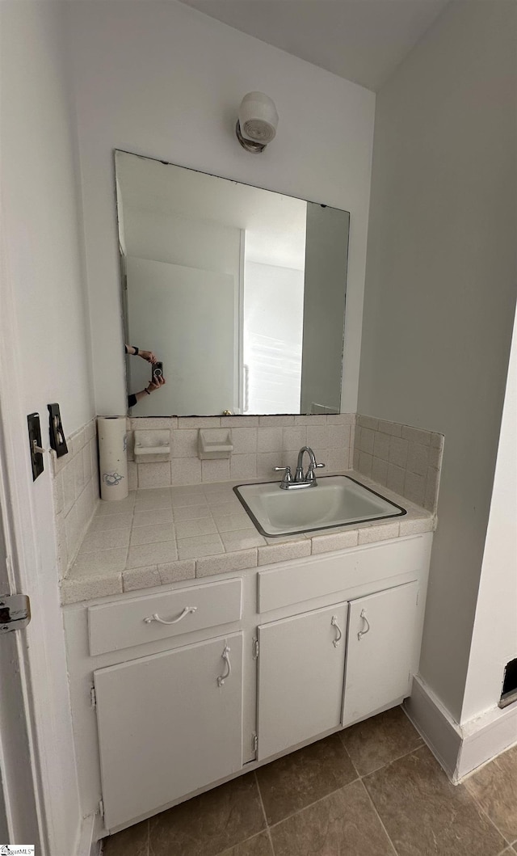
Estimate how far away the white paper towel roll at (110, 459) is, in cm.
114.6
